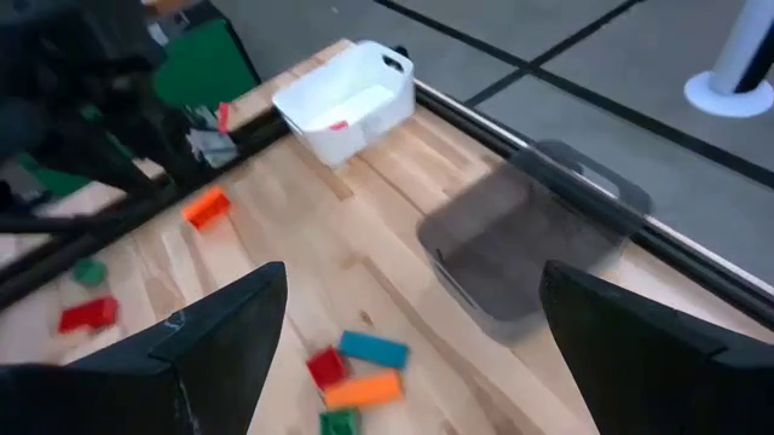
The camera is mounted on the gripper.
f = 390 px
which way to nudge the arm for the orange bar seen at (358,393), left or right
Use a full sentence.
To grasp the orange bar seen at (358,393), the jaws have to slide left.
which way to nudge the arm for the red cube seen at (327,366), left or right
Use a full sentence.
To grasp the red cube seen at (327,366), the jaws have to slide left.
which way to nudge the arm for the blue block, left or right
Use a full sentence.
To grasp the blue block, the jaws have to slide left.
Distance the end effector must still advance to come level with the blue block? (in centimeters) Use a full sentence.
In the pointing direction, the distance still to close between the jaws and the blue block is 23.7 cm.
